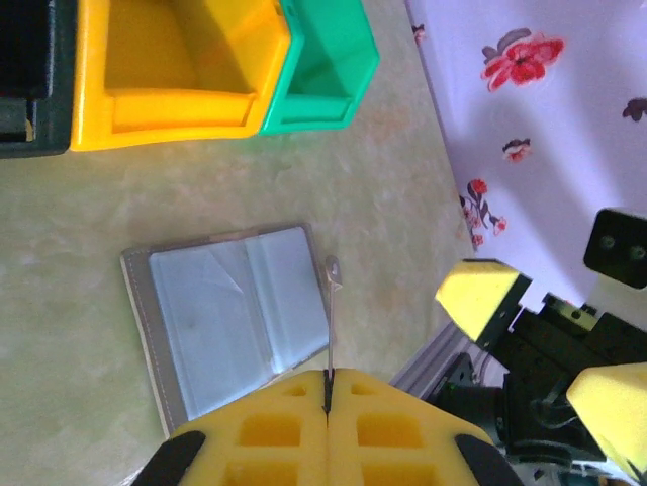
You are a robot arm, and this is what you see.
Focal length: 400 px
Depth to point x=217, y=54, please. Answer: 255 mm.
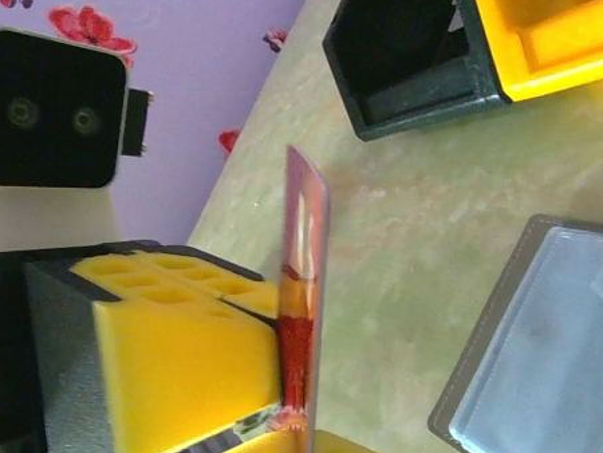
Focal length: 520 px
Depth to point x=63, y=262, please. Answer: 133 mm.
